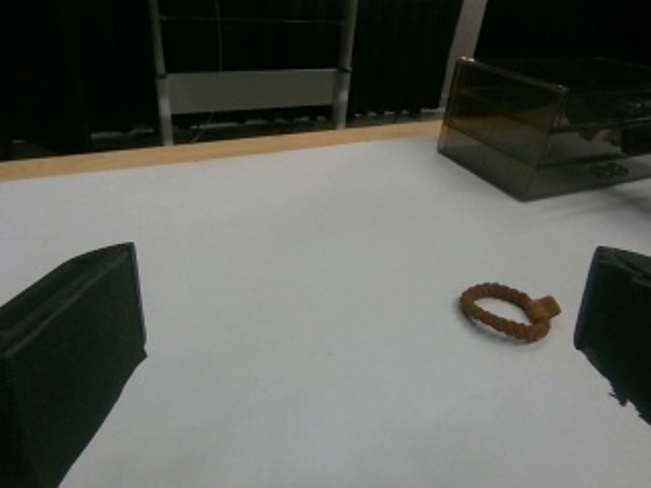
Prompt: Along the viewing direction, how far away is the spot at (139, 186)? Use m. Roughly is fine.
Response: 0.4 m

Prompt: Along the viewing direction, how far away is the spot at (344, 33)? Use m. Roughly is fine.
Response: 1.8 m

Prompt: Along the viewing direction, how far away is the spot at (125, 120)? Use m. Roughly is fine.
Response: 2.0 m

